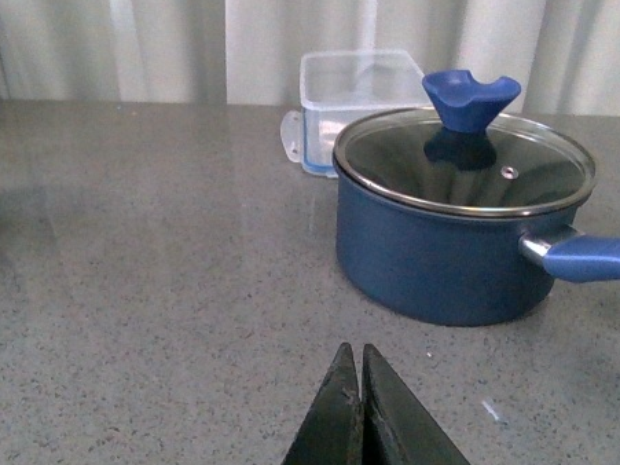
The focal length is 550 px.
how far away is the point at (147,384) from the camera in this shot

It's roughly 30.5 cm from the lens.

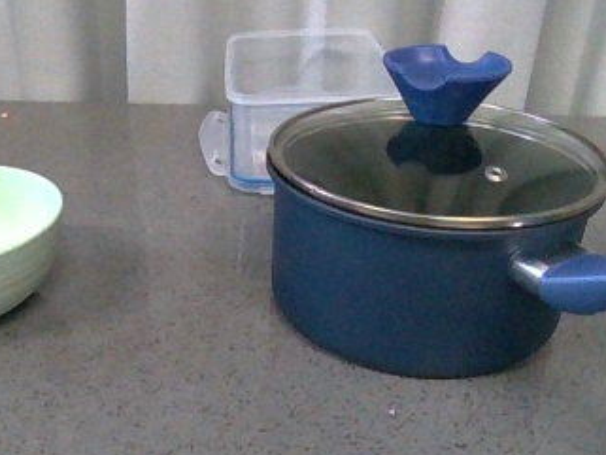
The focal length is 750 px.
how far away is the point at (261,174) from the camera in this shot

It's roughly 56.1 cm from the lens.

